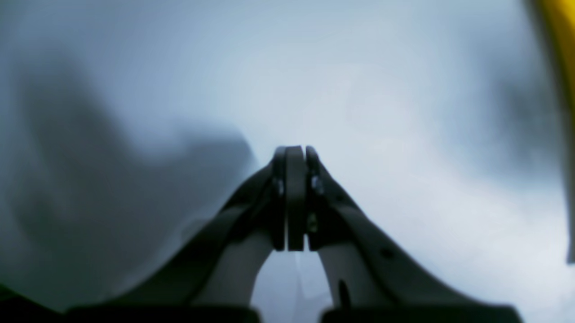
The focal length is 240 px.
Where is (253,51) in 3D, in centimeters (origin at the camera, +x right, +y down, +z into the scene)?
(-2.7, -7.7, 16.7)

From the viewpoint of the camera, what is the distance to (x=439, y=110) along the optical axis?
14.6 centimetres

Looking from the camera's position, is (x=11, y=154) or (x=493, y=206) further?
(x=11, y=154)

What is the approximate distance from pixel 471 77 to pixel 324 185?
125mm

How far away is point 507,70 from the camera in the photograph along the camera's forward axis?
14.0cm

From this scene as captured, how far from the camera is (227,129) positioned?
0.168 m

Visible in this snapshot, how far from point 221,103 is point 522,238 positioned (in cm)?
20.1

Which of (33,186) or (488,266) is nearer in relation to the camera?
(488,266)

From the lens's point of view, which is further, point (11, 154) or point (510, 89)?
point (11, 154)

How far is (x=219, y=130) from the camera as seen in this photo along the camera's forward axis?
16.9 cm

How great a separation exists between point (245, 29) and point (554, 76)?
19.0 centimetres

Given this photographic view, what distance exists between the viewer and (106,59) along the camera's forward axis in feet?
0.612

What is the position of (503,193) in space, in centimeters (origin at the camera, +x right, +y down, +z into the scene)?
(12.1, 1.7, 13.9)

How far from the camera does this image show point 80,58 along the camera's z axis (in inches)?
7.50

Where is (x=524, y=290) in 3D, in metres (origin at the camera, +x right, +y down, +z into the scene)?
(0.131, 0.071, 0.135)

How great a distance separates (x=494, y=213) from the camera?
139mm

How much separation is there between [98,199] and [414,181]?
22.5 cm

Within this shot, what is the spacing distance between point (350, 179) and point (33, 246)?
256mm

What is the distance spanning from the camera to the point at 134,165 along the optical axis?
0.180 meters

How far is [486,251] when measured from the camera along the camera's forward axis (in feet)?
0.455

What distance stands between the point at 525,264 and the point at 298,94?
0.166m
